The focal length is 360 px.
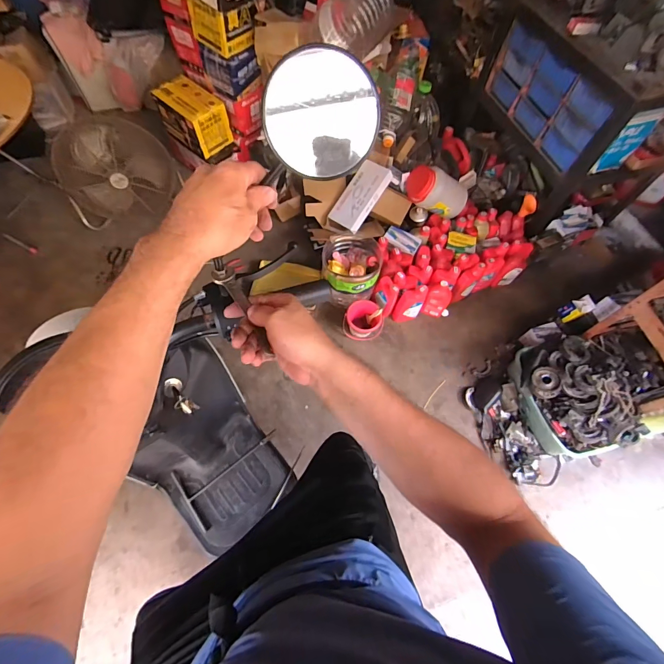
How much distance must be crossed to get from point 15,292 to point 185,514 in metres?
1.665

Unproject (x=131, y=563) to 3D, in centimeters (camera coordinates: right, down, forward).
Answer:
(-69.5, 80.3, 128.7)

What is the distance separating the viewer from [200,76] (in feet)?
6.281

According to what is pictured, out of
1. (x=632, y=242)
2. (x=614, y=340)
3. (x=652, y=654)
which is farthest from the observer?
(x=632, y=242)

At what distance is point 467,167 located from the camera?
6.193ft

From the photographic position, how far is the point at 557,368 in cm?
139.5

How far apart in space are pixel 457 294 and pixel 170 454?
1.384m

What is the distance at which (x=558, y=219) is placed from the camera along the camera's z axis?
1.857m

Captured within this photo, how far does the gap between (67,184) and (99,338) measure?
6.308 feet

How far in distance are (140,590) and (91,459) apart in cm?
137.3

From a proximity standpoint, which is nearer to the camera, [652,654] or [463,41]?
[652,654]

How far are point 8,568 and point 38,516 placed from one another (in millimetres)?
25

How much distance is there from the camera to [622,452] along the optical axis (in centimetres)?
160.6

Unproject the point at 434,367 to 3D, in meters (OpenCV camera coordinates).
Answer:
(0.496, 0.162, 1.704)

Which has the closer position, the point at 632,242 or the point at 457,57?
the point at 457,57

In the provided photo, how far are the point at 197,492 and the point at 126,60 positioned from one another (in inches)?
92.02

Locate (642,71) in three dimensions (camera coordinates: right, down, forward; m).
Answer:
(1.058, -0.888, 1.155)

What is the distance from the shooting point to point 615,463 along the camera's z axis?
1.548 m

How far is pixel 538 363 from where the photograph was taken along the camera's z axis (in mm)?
1443

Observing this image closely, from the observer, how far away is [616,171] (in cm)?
175.1

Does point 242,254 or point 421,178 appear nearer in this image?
point 421,178

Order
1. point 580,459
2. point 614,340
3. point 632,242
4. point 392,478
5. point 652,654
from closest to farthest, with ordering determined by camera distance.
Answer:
point 652,654 → point 392,478 → point 580,459 → point 614,340 → point 632,242

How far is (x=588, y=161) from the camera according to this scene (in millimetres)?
1447
